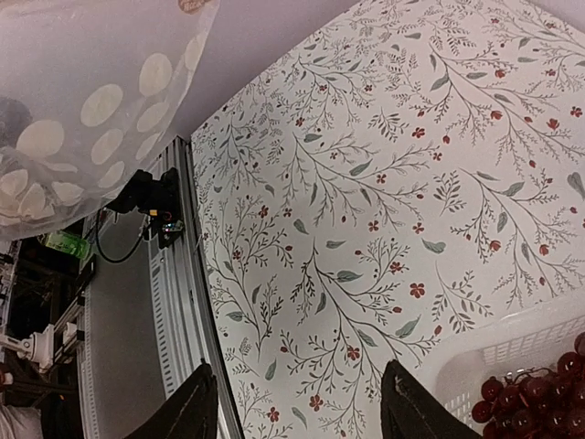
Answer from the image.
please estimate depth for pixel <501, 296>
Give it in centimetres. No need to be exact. Roughly 25 cm
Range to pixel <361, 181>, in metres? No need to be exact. Roughly 0.39 m
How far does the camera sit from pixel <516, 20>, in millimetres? Roughly 327 mm
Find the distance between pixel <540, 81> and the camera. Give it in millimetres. Roughly 284 mm
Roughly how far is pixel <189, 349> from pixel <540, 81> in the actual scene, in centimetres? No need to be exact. Roughly 63 cm
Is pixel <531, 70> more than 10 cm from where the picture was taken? Yes
